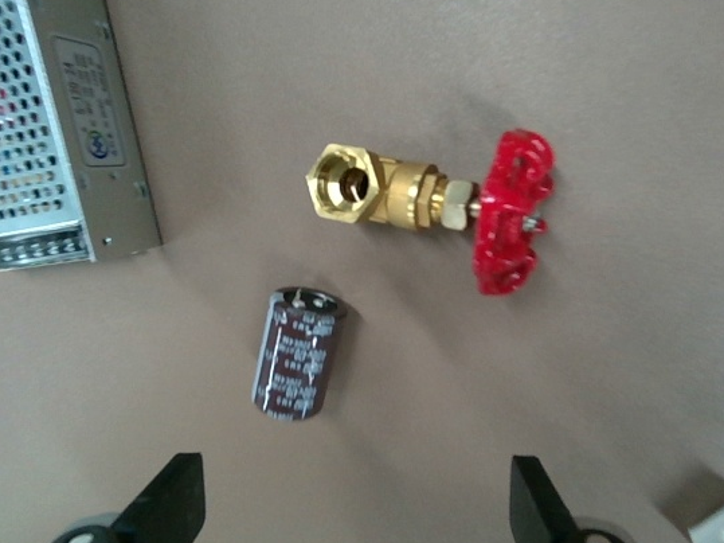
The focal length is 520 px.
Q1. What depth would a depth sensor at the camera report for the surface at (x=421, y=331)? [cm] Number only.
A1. 20.8

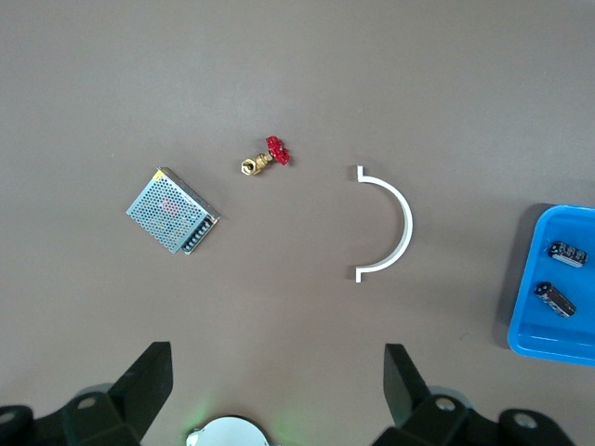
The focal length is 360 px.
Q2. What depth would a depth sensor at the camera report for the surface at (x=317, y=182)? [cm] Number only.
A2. 61.7

